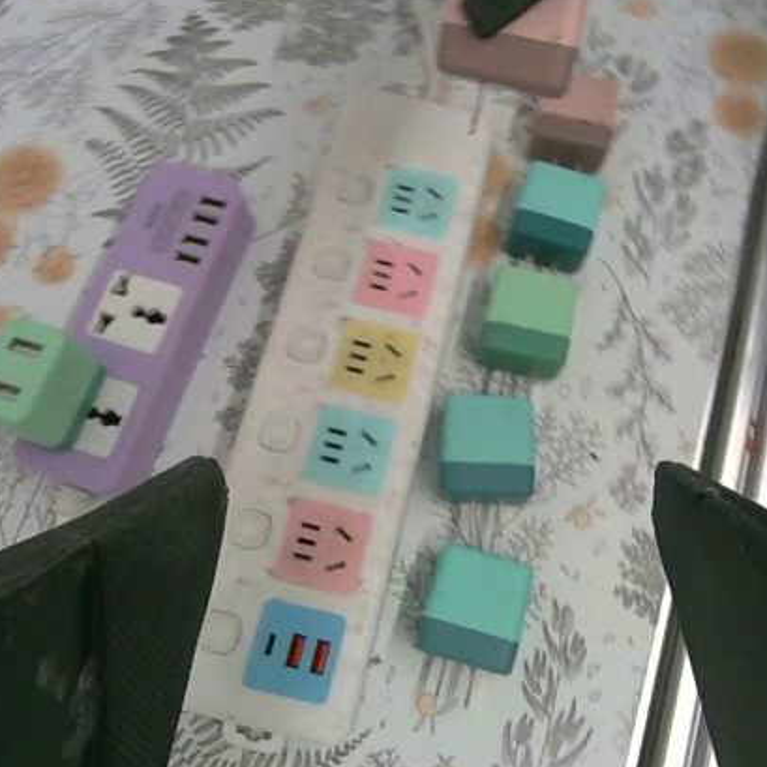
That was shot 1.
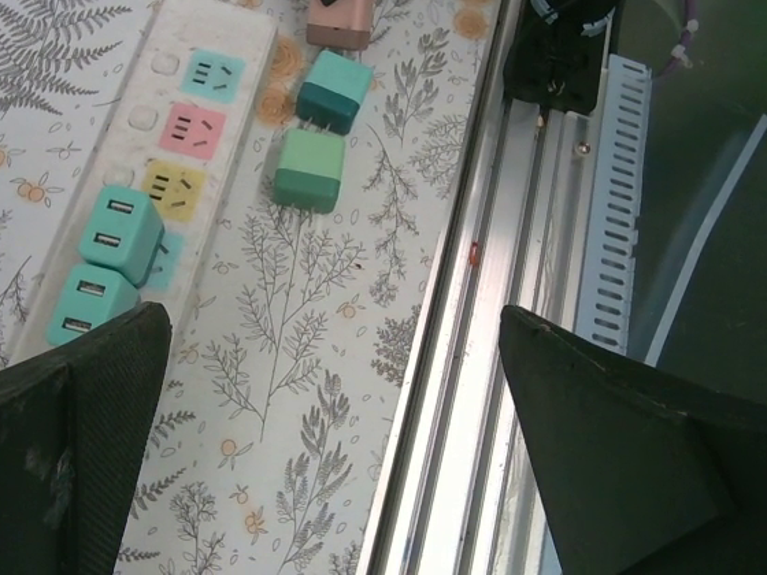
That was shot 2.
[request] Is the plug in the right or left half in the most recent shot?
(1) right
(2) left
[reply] 2
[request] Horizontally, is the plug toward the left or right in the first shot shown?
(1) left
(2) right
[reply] 1
